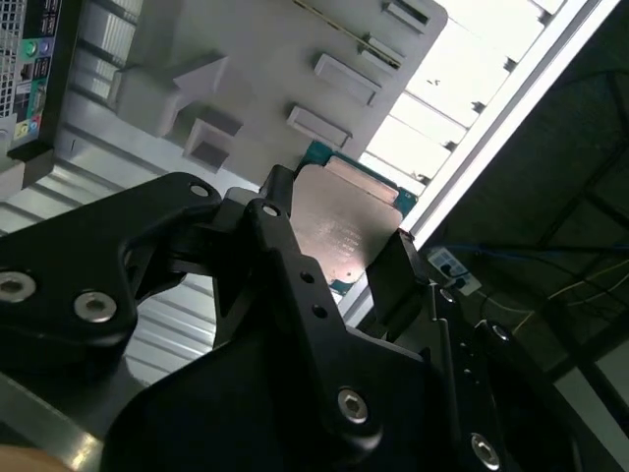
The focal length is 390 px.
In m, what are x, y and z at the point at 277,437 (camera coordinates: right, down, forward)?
(-0.006, 0.032, 0.060)

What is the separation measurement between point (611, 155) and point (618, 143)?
0.039m

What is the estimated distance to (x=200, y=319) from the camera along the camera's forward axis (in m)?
0.479

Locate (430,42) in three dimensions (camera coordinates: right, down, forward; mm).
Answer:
(95, -154, 310)

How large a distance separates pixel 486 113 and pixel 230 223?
31.4cm

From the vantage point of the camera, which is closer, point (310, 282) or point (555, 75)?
point (310, 282)

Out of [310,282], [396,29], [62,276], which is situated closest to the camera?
[62,276]

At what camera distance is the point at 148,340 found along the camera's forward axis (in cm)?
50.1

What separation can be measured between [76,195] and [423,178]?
35.4cm

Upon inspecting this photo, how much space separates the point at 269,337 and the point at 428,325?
0.048 meters

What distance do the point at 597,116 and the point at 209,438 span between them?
54.91 inches

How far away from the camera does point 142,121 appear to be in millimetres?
213

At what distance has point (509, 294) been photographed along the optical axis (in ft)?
4.676

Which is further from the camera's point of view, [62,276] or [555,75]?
[555,75]

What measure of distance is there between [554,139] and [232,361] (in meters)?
1.339

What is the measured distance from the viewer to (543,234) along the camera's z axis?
4.256 feet

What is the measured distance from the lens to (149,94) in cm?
20.5

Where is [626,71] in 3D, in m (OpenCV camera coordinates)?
(0.855, -0.444, 1.051)

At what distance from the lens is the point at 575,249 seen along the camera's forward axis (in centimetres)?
109.5

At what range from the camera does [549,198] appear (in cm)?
123.5

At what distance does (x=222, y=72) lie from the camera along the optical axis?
32.9cm

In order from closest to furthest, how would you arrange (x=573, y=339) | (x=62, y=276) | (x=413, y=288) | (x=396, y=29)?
(x=62, y=276)
(x=413, y=288)
(x=396, y=29)
(x=573, y=339)
